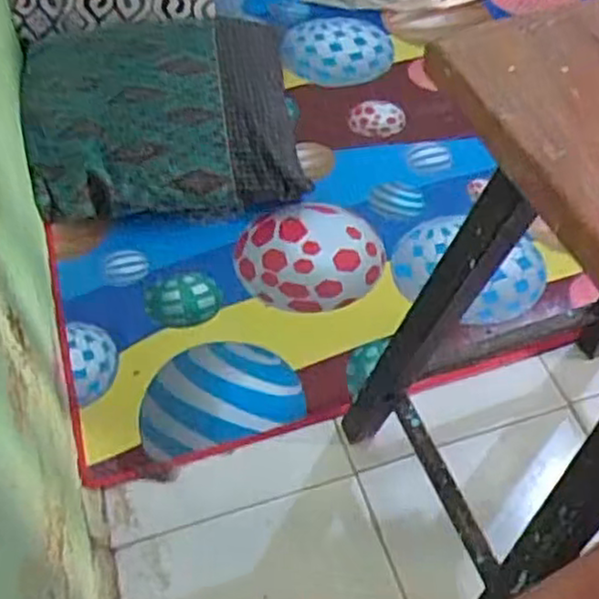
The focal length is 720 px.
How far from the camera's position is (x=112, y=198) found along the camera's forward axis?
1.093m

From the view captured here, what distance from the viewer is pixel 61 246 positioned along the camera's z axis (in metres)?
1.082

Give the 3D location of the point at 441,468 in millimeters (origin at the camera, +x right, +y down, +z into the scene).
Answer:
(145, 173, 737)

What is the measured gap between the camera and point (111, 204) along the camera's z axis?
1.097 metres

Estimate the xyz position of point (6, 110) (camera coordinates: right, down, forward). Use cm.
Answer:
(-44.0, -28.3, 109.3)

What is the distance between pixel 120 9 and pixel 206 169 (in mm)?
457

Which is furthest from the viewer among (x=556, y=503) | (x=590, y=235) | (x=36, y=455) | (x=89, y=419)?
(x=89, y=419)

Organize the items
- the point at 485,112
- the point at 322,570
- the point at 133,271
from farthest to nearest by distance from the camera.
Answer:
the point at 133,271 → the point at 322,570 → the point at 485,112

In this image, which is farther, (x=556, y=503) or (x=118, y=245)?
(x=118, y=245)

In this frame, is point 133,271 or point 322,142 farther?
point 322,142

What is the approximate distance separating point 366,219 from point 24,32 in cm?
75.3

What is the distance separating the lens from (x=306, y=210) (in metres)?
1.126

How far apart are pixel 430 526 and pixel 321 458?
153 mm

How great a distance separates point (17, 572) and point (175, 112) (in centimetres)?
75.7

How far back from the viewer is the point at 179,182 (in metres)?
1.095

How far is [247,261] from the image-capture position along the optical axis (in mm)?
1088

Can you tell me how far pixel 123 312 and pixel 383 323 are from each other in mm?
363

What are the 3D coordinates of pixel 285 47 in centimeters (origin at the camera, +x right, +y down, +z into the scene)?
(-2.7, -48.0, 137.6)

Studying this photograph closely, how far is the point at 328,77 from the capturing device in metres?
1.351

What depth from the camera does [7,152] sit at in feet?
3.420

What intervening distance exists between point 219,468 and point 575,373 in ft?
1.593

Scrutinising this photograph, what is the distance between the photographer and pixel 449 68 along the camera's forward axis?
0.477 m
